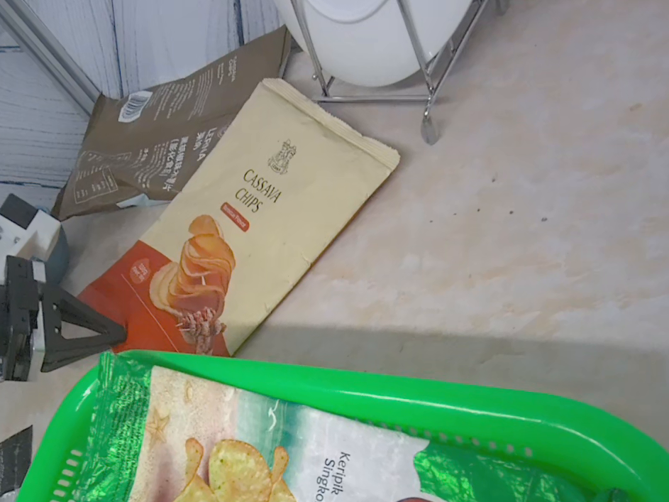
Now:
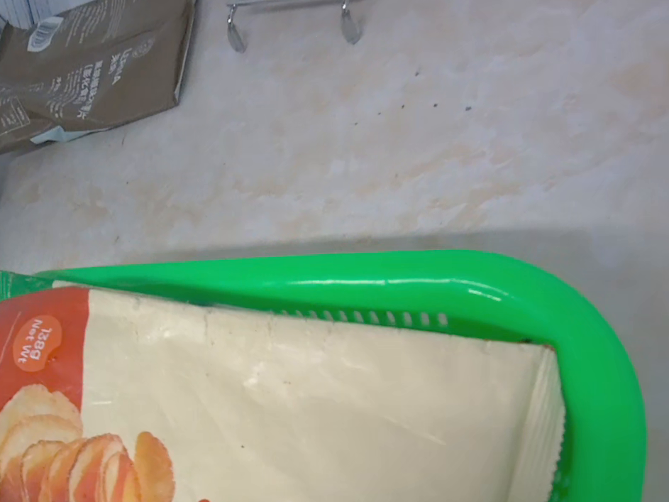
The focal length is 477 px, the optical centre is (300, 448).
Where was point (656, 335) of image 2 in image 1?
out of view
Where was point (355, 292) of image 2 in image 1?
[443, 416]
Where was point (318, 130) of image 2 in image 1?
[393, 223]
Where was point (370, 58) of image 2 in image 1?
[447, 160]
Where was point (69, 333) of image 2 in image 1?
moved
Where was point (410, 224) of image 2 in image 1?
[482, 325]
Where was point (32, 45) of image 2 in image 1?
[123, 116]
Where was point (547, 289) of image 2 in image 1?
[639, 445]
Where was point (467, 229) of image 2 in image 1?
[540, 337]
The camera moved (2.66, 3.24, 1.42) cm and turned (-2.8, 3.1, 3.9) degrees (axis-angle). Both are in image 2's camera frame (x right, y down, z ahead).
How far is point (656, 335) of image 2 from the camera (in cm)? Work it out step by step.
In image 1: out of view, so can't triangulate
Estimated depth: about 22.2 cm
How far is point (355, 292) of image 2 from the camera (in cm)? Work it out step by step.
In image 1: (443, 416)
Lens distortion: small, but non-square pixels can throw off triangulation
Estimated depth: about 19.4 cm
